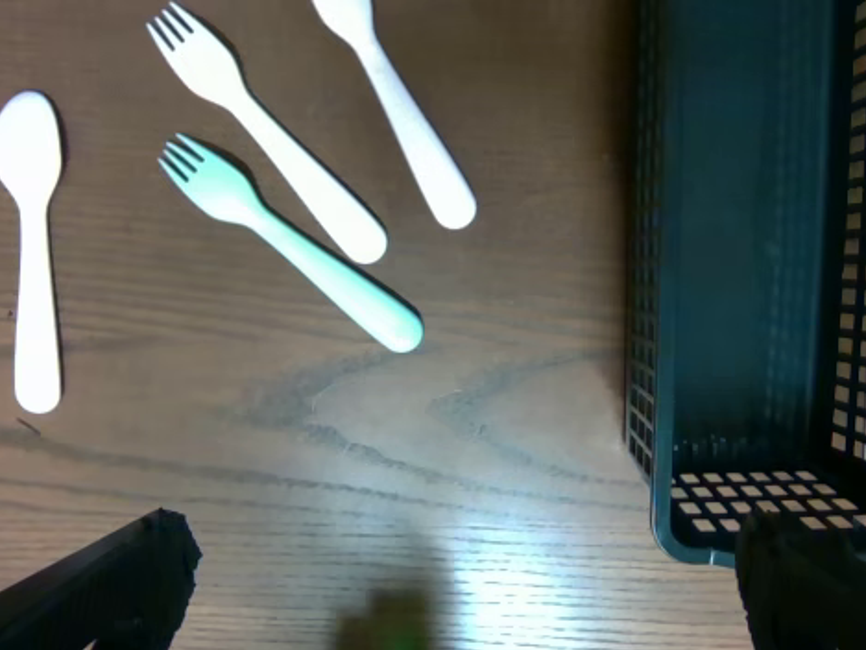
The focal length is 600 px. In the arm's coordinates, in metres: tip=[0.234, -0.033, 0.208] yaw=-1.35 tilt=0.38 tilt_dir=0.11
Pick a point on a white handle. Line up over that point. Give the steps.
White handle: pixel (336, 209)
Where the gripper would land: (438, 363)
Error right in the picture ≈ -0.052 m
Error up in the picture ≈ 0.078 m
Picture right, in the arm's axes = (cos(yaw), sin(yaw)) = (cos(-1.35), sin(-1.35)) = (0.219, -0.976)
Picture up, in the arm's axes = (-sin(yaw), cos(yaw)) = (0.976, 0.219)
Move = error right × picture right + error up × picture up = -0.052 × (0.219, -0.976) + 0.078 × (0.976, 0.219) = (0.065, 0.068) m
Target = tip + move = (0.234, -0.033) + (0.065, 0.068) = (0.299, 0.035) m
Length of the move = √(0.065² + 0.068²) = 0.094 m
Lined up before the move (within 0.02 m)? 0.094 ≥ 0.02, so no
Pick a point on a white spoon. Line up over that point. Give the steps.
White spoon: pixel (24, 135)
Where the gripper would land: (438, 363)
Error right in the picture ≈ -0.205 m
Error up in the picture ≈ 0.113 m
Picture right, in the arm's axes = (cos(yaw), sin(yaw)) = (cos(-1.35), sin(-1.35)) = (0.219, -0.976)
Picture up, in the arm's axes = (-sin(yaw), cos(yaw)) = (0.976, 0.219)
Move = error right × picture right + error up × picture up = -0.205 × (0.219, -0.976) + 0.113 × (0.976, 0.219) = (0.065, 0.225) m
Target = tip + move = (0.234, -0.033) + (0.065, 0.225) = (0.299, 0.192) m
Length of the move = √(0.065² + 0.225²) = 0.234 m
Lined up before the move (within 0.02 m)? 0.234 ≥ 0.02, so no
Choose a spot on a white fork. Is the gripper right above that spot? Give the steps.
White fork: pixel (202, 61)
Where the gripper would land: (438, 363)
Error right in the picture ≈ -0.116 m
Error up in the picture ≈ 0.148 m
Picture right, in the arm's axes = (cos(yaw), sin(yaw)) = (cos(-1.35), sin(-1.35)) = (0.219, -0.976)
Picture up, in the arm's axes = (-sin(yaw), cos(yaw)) = (0.976, 0.219)
Move = error right × picture right + error up × picture up = -0.116 × (0.219, -0.976) + 0.148 × (0.976, 0.219) = (0.119, 0.146) m
Target = tip + move = (0.234, -0.033) + (0.119, 0.146) = (0.353, 0.113) m
Length of the move = √(0.119² + 0.146²) = 0.188 m
Lined up (within 0.02 m)? 0.188 ≥ 0.02, so no
